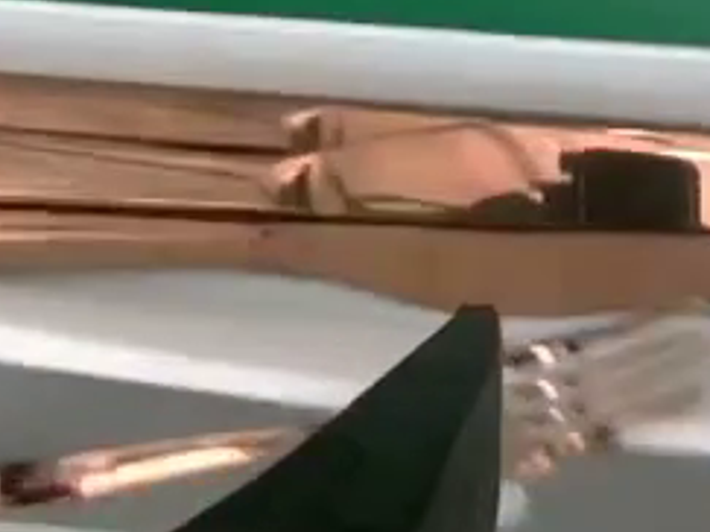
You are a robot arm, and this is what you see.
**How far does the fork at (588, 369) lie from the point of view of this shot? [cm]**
17.8 centimeters.

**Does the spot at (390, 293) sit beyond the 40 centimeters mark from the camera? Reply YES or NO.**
NO.

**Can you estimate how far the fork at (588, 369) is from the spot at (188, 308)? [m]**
0.080 meters.

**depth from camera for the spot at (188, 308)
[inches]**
7.8 inches.

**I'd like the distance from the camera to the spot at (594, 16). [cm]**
18.4 centimeters.

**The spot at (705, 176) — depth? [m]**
0.166 meters.

